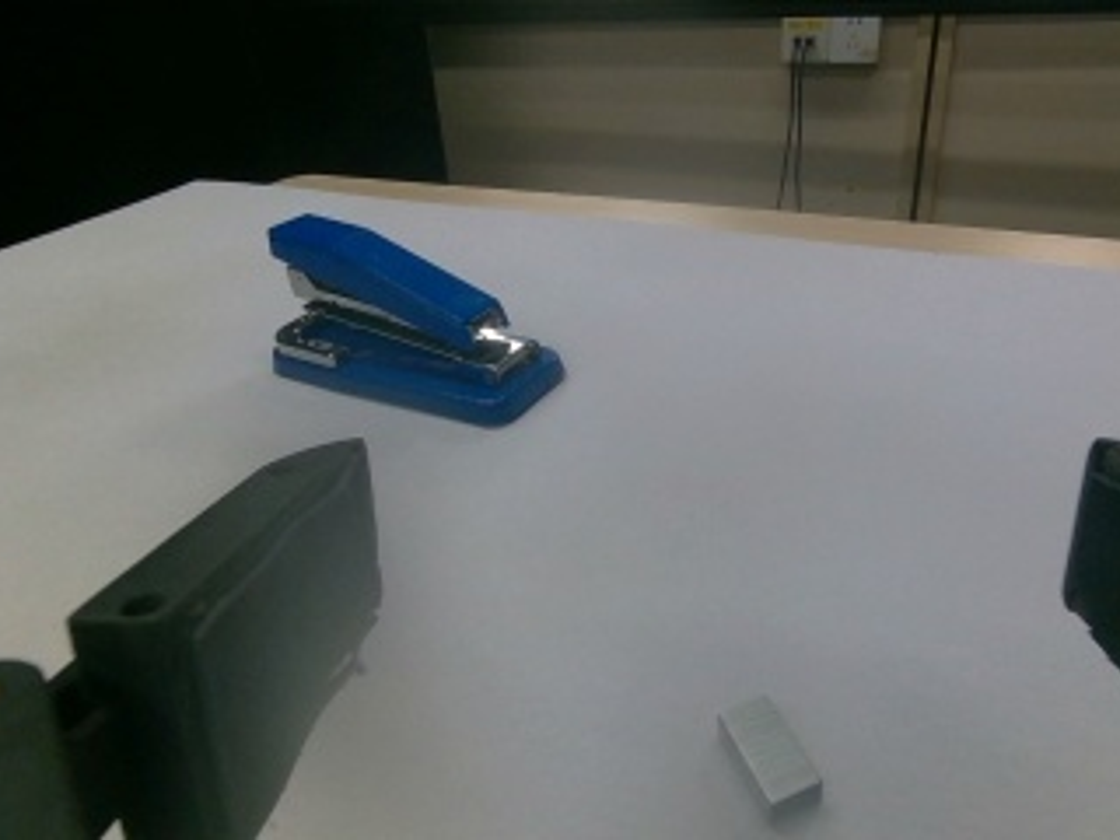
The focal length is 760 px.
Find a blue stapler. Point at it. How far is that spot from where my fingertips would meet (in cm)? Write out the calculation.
Where the fingertips would meet: pixel (709, 477), depth ≈ 11.2 cm
Blue stapler: pixel (400, 341), depth ≈ 31.2 cm
Forward = object depth − fingertip depth = 31.2 − 11.2 = 20.0 cm
Right of the fingertips ≈ -11.1 cm
Down from the fingertips ≈ -4.1 cm
Total distance = √(forward² + right² + down²) = √(20.0² + (-11.1)² + (-4.1)²) = 23.2 cm
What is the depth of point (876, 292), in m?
0.367
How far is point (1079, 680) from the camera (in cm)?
18.2
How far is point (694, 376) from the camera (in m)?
0.312
